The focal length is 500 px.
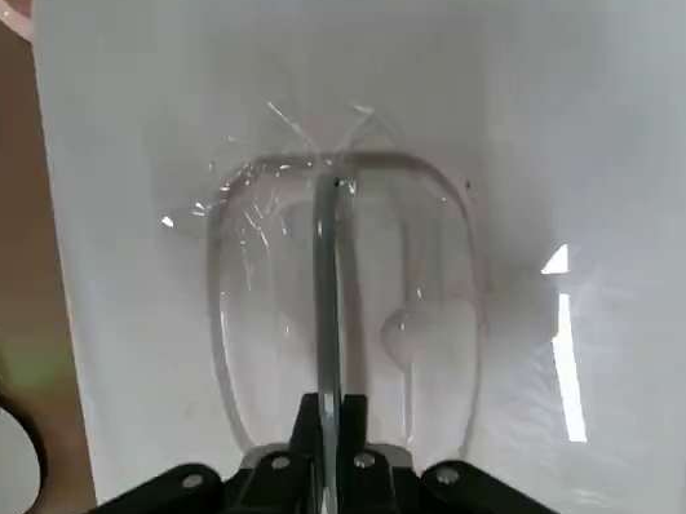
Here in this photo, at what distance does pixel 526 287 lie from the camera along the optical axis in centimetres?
16.6

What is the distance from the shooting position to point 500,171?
0.520 ft

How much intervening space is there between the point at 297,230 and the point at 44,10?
0.369 ft

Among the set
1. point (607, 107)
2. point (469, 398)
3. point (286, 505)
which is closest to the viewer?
point (286, 505)

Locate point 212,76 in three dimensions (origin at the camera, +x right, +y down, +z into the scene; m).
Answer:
(-0.044, -0.062, 0.170)

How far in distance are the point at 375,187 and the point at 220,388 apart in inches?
3.60

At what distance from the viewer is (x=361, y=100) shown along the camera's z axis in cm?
16.3

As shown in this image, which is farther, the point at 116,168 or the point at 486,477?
the point at 116,168

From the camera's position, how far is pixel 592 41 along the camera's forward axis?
144mm

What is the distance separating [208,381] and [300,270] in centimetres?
5.6

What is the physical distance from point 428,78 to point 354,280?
2.77 inches

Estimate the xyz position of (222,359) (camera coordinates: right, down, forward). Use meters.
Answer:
(-0.043, 0.037, 0.183)

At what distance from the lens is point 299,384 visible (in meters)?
0.174

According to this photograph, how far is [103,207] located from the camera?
0.598ft

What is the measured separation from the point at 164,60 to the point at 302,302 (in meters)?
0.095

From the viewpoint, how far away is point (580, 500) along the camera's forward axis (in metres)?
0.171

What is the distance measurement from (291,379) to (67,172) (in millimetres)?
108

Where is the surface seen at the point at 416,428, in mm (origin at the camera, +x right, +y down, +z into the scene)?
(26, 59, 174)

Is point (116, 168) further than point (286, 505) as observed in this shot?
Yes

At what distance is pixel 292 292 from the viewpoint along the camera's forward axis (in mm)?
170

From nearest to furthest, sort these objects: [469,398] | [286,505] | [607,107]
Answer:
1. [286,505]
2. [607,107]
3. [469,398]

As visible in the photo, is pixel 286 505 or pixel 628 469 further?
pixel 628 469

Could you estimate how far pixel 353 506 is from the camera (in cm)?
9.0
